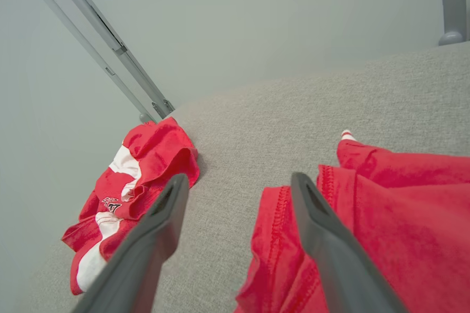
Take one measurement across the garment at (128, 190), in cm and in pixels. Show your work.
Physical span ≈ 20.8 cm
Endpoints: (71, 247), (186, 133)
Span in the image = √((186 − 71)² + (247 − 133)²) = 162 px
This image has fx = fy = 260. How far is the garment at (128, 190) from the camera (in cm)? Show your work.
Distance = focal length × physical span ÷ span in the image = 260 × 20.8 ÷ 162 = 33.4 cm
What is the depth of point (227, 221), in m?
0.235
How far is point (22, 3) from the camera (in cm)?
80.1
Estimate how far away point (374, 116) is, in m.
0.234
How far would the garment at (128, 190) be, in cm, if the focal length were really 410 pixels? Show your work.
Distance = focal length × physical span ÷ span in the image = 410 × 20.8 ÷ 162 = 52.6 cm
